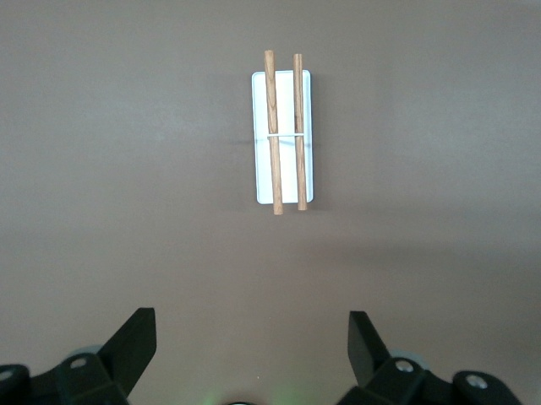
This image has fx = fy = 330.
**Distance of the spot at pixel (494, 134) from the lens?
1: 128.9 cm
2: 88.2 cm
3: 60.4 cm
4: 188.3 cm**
3

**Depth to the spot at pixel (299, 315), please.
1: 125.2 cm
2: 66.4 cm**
2

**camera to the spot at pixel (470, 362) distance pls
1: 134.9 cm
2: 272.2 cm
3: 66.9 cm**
3

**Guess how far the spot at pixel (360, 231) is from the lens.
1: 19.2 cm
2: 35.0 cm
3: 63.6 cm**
3

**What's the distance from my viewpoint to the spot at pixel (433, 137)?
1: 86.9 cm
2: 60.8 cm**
2

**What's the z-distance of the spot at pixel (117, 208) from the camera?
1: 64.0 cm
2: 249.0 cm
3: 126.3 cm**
1

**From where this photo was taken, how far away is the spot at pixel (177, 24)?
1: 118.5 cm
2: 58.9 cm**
2

